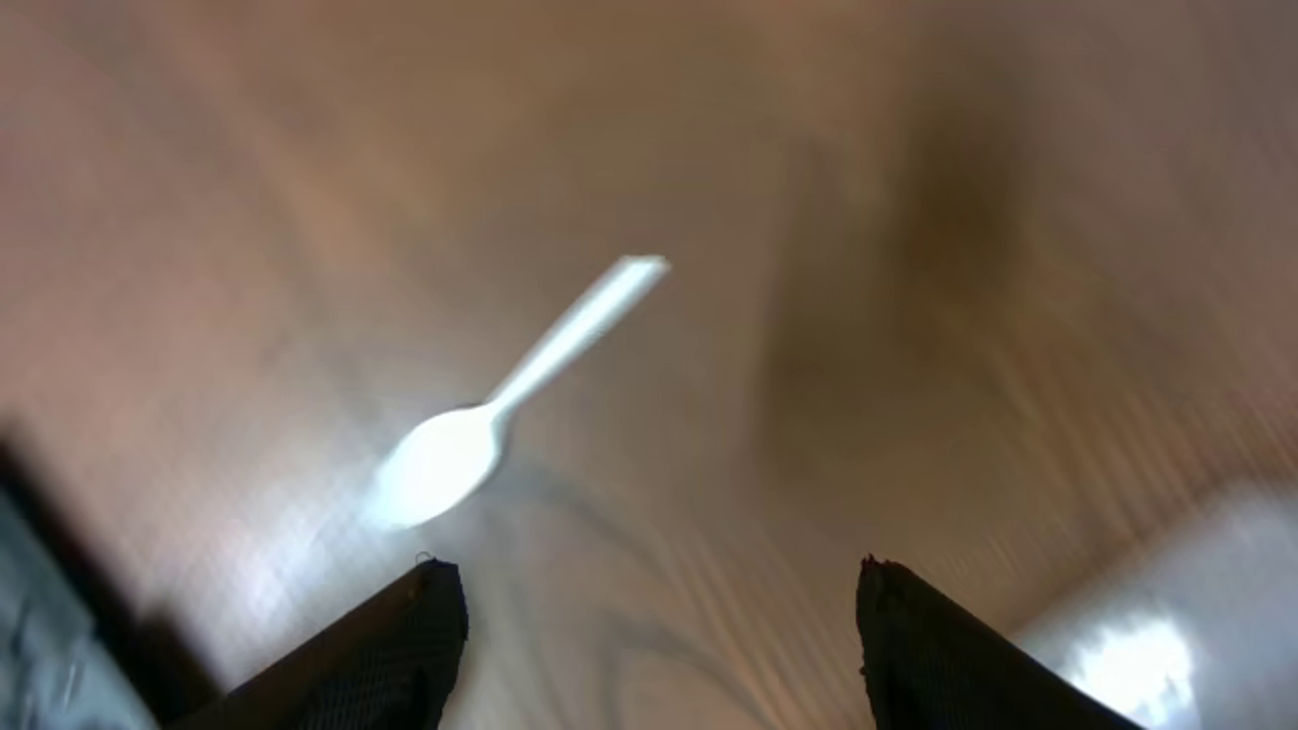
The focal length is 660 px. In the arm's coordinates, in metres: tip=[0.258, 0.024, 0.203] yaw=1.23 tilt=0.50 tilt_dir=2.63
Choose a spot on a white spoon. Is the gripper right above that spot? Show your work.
White spoon: at (443, 457)
Spot straight below the gripper: (608, 454)
Offset right in the picture ≈ -0.077 m
Offset up in the picture ≈ -0.002 m
Picture right, in the arm's axes = (cos(yaw), sin(yaw)) = (cos(1.23), sin(1.23)) = (0.334, 0.942)
Picture up, in the arm's axes = (-sin(yaw), cos(yaw)) = (-0.942, 0.334)
Move = offset right × picture right + offset up × picture up = -0.077 × (0.334, 0.942) + (-0.002) × (-0.942, 0.334) = (-0.024, -0.073) m
New position = tip + move = (0.258, 0.024) + (-0.024, -0.073) = (0.234, -0.049) m
Distance to move = √((-0.024)² + (-0.073)²) = 0.077 m
Lined up (within 0.02 m)? 0.077 ≥ 0.02, so no
